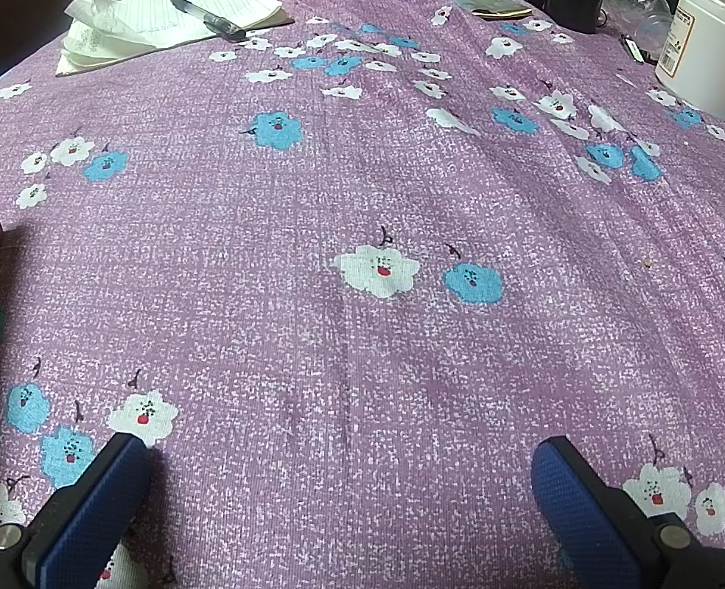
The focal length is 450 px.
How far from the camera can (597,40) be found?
13.24 inches

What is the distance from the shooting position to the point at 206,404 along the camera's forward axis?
11.7 centimetres

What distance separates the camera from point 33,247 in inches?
5.84

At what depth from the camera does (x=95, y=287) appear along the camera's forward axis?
139 millimetres

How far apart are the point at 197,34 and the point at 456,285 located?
27.6 centimetres

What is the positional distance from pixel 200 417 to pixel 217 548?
0.120 feet

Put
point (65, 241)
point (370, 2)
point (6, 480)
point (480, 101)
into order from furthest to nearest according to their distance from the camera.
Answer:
point (370, 2) > point (480, 101) > point (65, 241) > point (6, 480)

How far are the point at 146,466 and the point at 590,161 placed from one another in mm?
220

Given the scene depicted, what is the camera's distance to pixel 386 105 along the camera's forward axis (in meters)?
0.21

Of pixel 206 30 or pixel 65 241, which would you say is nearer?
pixel 65 241

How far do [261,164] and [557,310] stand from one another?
12.9cm

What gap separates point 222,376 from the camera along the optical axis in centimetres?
12.3

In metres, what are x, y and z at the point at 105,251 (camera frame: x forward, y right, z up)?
(0.149, -0.095, 0.017)

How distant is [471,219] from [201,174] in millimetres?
111

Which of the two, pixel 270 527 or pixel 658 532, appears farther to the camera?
pixel 270 527

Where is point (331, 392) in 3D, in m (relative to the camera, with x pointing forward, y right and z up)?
(0.122, -0.008, -0.027)

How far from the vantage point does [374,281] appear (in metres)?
0.15

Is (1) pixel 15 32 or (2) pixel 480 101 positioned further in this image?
(1) pixel 15 32

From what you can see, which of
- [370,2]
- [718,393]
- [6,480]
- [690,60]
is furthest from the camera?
[370,2]

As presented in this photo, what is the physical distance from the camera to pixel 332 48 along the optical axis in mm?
254

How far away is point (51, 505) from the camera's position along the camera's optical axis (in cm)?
6.7

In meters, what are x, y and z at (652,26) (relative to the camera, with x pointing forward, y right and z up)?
(0.330, 0.297, 0.272)

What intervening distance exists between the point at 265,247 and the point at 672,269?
0.16 m
